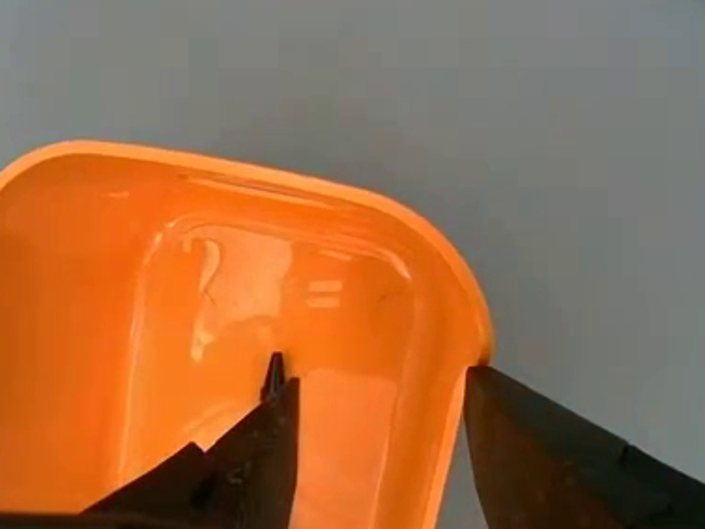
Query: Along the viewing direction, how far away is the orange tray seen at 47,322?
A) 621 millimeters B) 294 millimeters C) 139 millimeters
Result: C
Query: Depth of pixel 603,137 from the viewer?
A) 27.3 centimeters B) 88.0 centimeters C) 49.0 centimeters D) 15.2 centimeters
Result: D
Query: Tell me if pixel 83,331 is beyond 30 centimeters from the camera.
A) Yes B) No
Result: B
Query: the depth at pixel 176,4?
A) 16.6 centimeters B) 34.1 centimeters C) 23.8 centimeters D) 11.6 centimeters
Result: A
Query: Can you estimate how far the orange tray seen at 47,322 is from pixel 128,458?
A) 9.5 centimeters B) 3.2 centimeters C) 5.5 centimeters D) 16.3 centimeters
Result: C
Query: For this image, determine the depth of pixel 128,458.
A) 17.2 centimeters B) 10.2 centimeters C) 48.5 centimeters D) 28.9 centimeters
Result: A
